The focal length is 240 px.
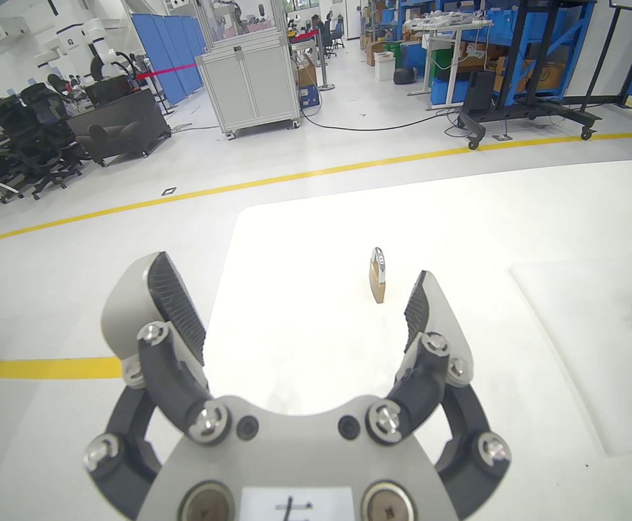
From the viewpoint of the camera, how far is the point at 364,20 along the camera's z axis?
573.7 cm

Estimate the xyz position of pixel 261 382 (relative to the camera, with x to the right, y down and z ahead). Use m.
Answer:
(-0.055, 0.124, 0.238)

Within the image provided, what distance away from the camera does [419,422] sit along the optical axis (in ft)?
0.218

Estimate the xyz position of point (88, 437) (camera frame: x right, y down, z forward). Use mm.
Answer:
(-866, 677, 800)

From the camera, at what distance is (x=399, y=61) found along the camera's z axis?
3.804m

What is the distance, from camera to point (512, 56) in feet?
5.931

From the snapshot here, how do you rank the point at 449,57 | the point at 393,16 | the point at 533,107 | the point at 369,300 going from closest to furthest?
1. the point at 369,300
2. the point at 533,107
3. the point at 449,57
4. the point at 393,16

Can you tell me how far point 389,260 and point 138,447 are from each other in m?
0.307

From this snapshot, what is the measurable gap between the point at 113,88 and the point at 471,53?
3.952 m

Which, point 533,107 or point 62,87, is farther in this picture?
point 62,87

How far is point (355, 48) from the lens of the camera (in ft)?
19.525

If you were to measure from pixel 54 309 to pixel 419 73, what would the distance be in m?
5.041

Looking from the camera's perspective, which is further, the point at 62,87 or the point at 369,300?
the point at 62,87

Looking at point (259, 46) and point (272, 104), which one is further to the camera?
point (272, 104)

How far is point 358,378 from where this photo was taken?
0.231 m

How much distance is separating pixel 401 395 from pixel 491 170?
2.133m

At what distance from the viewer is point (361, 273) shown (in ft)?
1.039

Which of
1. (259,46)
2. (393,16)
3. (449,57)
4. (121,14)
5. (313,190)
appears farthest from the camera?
(393,16)

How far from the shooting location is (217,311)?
11.88 inches

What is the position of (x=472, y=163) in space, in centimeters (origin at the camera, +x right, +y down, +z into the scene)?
(115.8, -71.7, 178.6)

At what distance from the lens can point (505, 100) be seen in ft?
6.873

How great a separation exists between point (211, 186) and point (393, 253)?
2116 millimetres

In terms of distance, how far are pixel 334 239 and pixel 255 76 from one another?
300.4 cm
